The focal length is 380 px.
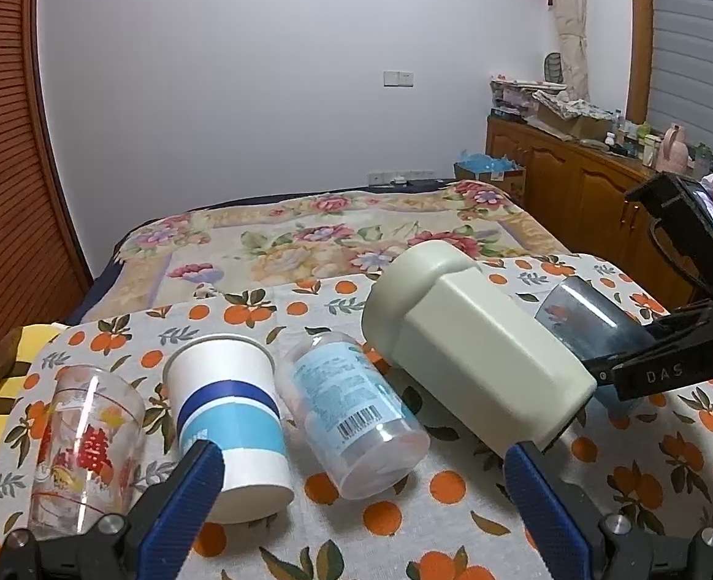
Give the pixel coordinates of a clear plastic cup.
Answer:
[357,412]

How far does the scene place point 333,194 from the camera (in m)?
1.377

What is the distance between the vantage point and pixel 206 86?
165.2cm

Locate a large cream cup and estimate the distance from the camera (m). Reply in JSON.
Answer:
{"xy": [479, 356], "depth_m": 0.184}

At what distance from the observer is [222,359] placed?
186 mm

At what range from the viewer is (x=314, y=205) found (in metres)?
1.295

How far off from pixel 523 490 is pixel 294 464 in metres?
0.148

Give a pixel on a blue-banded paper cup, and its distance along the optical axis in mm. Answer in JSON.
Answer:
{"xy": [230, 417], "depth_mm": 163}

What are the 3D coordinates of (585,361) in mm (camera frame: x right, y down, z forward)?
(156, 44, 219)

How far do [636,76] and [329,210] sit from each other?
1.736 meters

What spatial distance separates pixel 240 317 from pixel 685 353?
1.066 feet

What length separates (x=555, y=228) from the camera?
1684 millimetres

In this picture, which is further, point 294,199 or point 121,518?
point 294,199

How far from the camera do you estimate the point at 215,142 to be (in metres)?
1.834

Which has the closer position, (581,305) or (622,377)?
(622,377)

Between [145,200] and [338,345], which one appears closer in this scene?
[338,345]

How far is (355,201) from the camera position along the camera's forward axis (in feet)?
4.304

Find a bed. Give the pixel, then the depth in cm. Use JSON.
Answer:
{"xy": [331, 234], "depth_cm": 107.6}

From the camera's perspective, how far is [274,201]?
133.9cm

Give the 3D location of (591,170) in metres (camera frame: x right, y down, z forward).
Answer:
(1.025, -0.567, 1.377)

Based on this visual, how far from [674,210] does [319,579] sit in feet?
0.856
